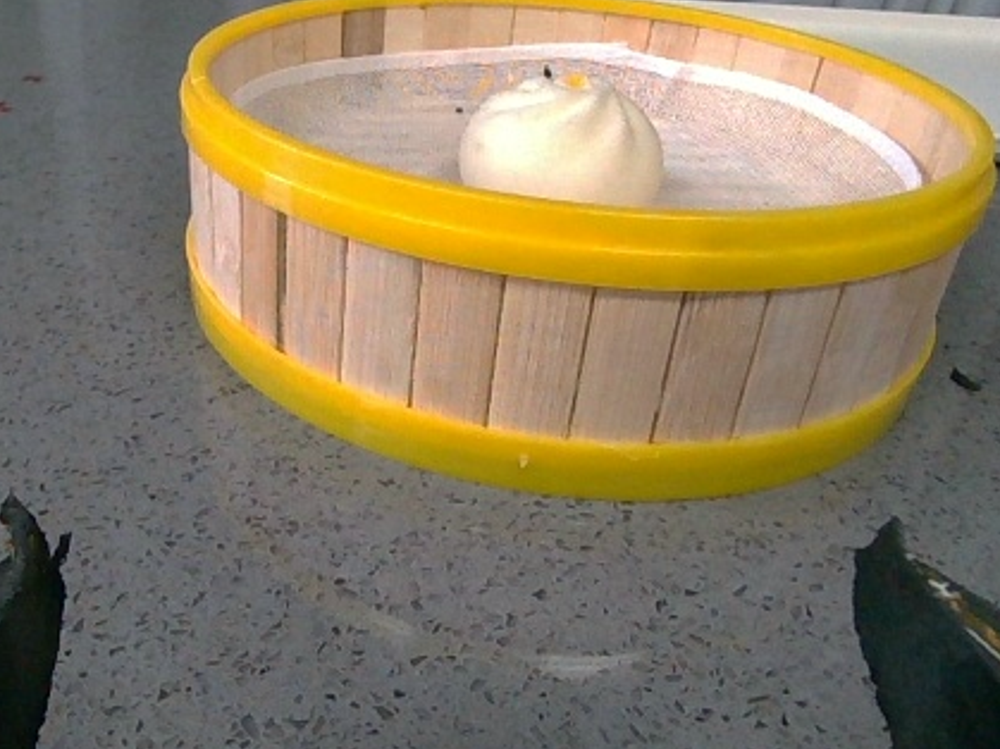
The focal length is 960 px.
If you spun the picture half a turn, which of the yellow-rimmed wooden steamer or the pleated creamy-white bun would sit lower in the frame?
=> The pleated creamy-white bun.
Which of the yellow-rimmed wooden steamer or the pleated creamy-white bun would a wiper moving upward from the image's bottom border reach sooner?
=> The yellow-rimmed wooden steamer.
